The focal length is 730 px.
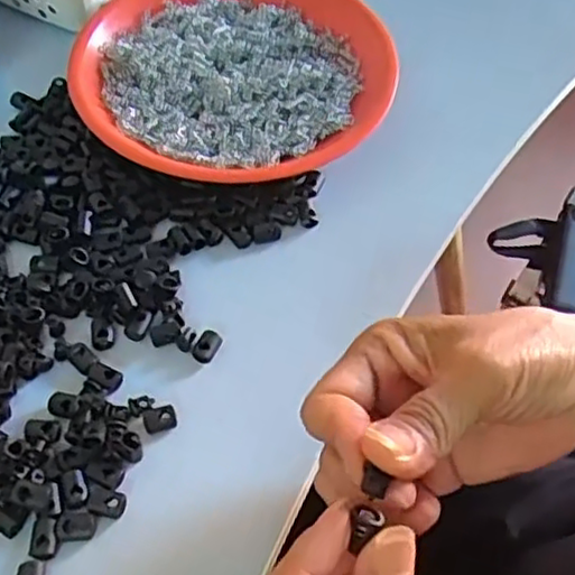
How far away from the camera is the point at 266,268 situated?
15.21 inches

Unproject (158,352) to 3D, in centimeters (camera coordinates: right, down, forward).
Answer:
(-6.3, 3.2, 35.8)

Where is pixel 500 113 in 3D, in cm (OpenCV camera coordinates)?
(23.4, -19.1, 80.8)

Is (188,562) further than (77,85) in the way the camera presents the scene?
No

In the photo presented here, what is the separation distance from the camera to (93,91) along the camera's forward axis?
430 mm

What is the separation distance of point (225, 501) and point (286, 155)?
0.645ft

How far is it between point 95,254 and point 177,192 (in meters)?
0.058

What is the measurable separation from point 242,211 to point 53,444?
0.157 meters

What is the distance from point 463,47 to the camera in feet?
2.409

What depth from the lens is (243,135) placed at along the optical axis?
0.428 meters

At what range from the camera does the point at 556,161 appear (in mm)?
1441

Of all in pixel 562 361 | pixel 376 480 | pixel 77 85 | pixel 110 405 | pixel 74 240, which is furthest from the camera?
pixel 77 85

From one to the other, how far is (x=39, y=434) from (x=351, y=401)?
14.4 cm

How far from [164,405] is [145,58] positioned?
0.736 feet

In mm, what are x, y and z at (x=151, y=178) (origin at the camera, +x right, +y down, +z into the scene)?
(-76, -61, 408)

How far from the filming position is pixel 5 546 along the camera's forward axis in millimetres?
299

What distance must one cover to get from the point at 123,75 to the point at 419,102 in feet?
1.469

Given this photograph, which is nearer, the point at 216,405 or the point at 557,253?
the point at 216,405

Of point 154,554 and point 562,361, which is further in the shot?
point 154,554

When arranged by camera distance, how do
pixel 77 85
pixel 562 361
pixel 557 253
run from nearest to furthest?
pixel 562 361, pixel 77 85, pixel 557 253

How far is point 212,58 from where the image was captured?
457 millimetres

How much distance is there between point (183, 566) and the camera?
0.998 ft

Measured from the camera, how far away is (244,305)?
0.369 meters
